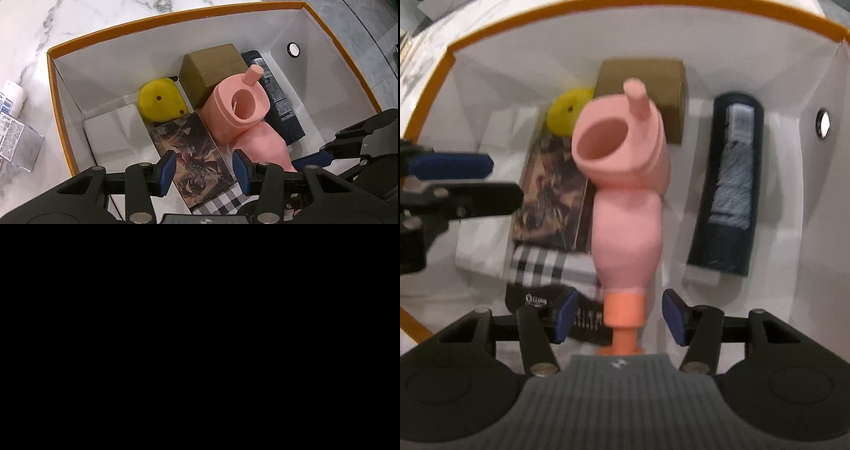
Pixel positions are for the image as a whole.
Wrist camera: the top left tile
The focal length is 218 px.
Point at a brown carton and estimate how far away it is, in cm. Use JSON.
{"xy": [213, 72], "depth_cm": 22.3}
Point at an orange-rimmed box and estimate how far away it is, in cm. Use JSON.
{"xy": [175, 18], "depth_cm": 17.2}
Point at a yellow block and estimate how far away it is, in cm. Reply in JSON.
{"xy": [161, 100], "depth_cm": 23.6}
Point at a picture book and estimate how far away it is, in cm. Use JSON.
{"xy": [196, 153], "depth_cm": 21.7}
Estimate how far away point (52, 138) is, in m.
0.204
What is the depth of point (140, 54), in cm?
19.1
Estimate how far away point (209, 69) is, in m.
0.222
